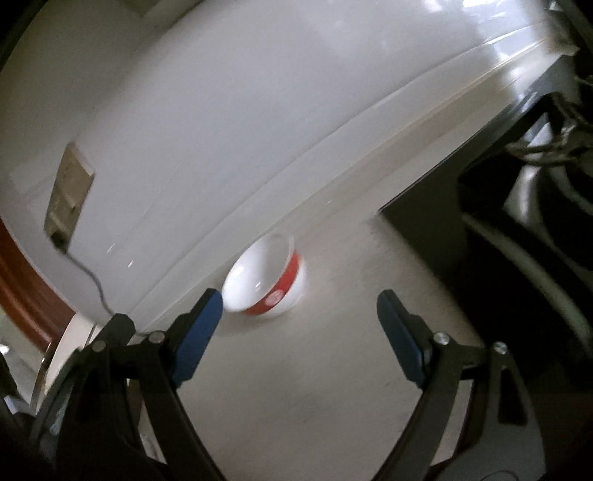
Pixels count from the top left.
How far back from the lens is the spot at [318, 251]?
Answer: 29.0 centimetres
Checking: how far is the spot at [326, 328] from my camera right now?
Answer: 20.0 centimetres
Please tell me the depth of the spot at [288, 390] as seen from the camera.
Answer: 17.3 centimetres
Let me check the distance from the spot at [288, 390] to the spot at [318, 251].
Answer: 17.2 centimetres
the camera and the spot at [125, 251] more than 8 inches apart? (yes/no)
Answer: yes
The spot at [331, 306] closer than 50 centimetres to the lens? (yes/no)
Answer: yes
